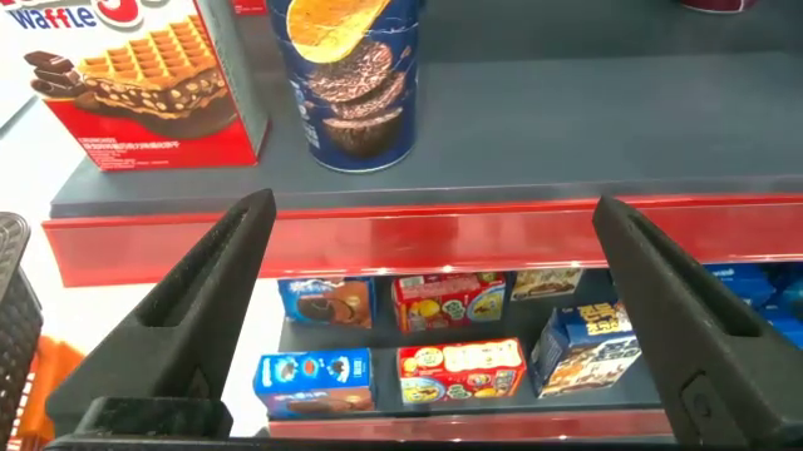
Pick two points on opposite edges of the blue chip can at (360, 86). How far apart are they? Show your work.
True size ≈ 6.3 cm
Edge pixels: (291, 86), (415, 86)
Size in pixels = 415 − 291 = 124 px
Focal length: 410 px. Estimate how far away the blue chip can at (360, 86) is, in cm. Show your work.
Depth = focal length × true size / size in pixels = 410 × 6.3 / 124 = 20.8 cm
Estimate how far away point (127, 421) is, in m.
0.061
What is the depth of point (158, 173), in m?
0.243
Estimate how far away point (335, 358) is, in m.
0.485
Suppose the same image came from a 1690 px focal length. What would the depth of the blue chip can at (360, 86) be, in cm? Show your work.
Depth = focal length × true size / size in pixels = 1690 × 6.3 / 124 = 85.9 cm
